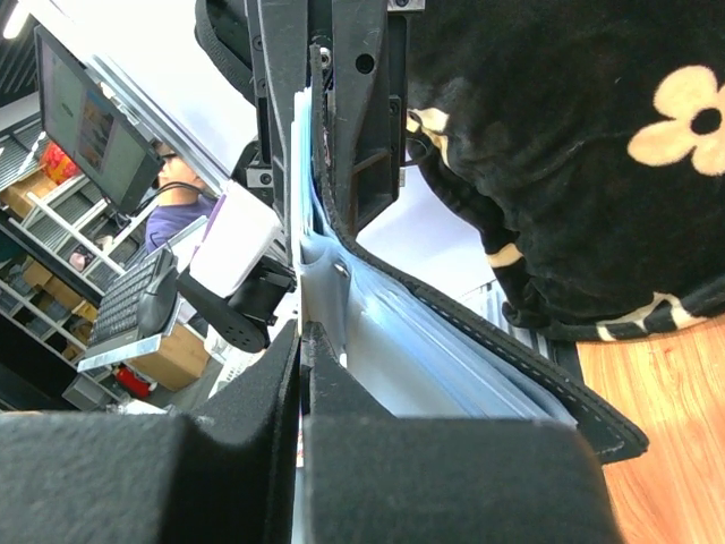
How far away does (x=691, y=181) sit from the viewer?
44.1 centimetres

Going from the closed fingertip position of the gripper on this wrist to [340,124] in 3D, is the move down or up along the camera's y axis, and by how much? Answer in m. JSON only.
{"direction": "up", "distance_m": 0.075}

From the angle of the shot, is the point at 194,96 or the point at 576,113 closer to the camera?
the point at 576,113

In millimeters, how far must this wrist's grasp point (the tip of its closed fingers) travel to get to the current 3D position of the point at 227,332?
419

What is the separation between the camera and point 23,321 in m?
4.01

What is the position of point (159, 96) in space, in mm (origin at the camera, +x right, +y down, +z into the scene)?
(-296, -254, 683)

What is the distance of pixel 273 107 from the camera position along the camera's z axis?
0.689ft

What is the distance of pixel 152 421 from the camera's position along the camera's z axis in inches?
1.29

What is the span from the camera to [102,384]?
182.97 inches

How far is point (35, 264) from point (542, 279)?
458.9 cm

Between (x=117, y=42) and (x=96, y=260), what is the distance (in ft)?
12.72

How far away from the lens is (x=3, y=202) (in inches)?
149.45

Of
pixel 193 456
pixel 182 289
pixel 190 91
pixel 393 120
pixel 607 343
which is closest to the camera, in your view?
pixel 193 456

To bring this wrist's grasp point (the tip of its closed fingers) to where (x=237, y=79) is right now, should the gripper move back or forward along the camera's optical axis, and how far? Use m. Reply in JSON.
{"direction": "forward", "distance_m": 0.165}

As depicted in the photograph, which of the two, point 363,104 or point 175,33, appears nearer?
point 363,104

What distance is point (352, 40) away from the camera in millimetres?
191

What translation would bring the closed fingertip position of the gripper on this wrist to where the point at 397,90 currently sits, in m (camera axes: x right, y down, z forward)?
(0.033, -0.104, 0.081)

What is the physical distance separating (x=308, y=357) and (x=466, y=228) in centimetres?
67.5

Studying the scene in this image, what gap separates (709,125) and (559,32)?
0.492 ft

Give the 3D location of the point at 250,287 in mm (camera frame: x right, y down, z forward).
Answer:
(-126, 17, 541)

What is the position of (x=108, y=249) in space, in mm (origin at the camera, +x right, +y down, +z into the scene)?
(-2186, -190, 4012)

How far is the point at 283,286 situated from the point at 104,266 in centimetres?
408.6

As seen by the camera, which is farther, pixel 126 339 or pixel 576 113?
pixel 126 339

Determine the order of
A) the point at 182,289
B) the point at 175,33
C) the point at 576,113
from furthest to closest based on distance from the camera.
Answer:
the point at 175,33
the point at 182,289
the point at 576,113

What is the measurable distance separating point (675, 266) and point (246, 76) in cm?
44.0

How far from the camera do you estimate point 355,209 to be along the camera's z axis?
0.701ft

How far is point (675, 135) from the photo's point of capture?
42.2cm
